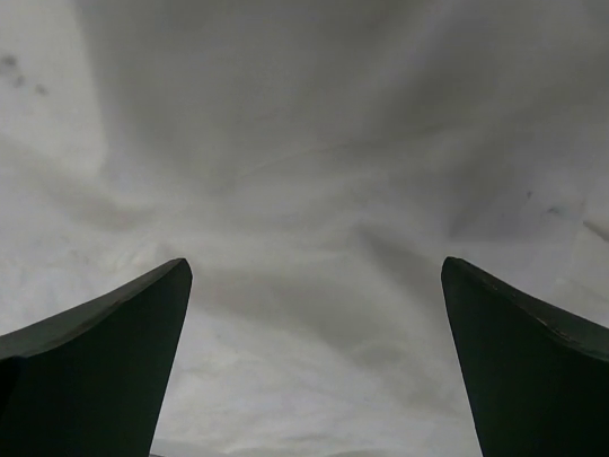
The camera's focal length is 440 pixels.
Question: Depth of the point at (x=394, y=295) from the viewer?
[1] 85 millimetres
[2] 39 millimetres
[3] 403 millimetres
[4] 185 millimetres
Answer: [4] 185 millimetres

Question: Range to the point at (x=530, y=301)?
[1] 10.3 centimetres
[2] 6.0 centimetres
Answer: [1] 10.3 centimetres

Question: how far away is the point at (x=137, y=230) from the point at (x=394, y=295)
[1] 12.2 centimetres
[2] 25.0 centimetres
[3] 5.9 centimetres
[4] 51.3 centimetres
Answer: [1] 12.2 centimetres

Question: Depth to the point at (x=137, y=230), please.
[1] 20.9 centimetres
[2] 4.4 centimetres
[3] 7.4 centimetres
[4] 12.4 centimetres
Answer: [1] 20.9 centimetres

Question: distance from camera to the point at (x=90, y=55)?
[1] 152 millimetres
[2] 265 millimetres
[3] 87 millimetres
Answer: [1] 152 millimetres

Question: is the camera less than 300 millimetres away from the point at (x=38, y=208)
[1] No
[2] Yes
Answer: [2] Yes

